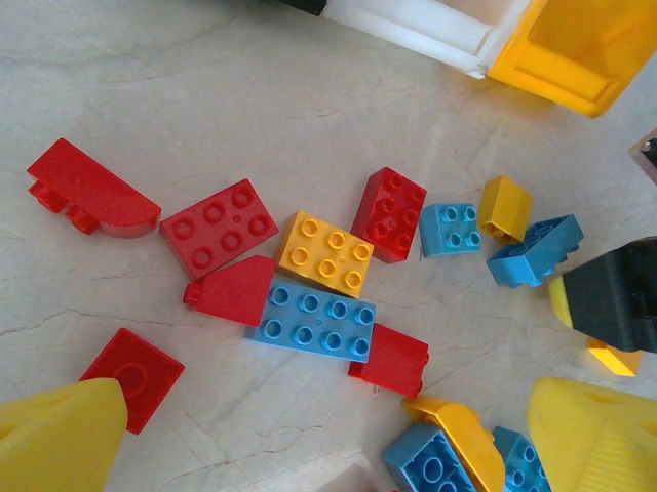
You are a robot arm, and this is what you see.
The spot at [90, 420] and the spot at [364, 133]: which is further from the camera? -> The spot at [364, 133].
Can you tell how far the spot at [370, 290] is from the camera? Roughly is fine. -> Approx. 24 centimeters.
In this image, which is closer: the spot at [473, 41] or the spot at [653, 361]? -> The spot at [473, 41].
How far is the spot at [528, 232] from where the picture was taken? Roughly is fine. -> Approx. 30 centimeters.
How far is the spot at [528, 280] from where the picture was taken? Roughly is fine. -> Approx. 26 centimeters.
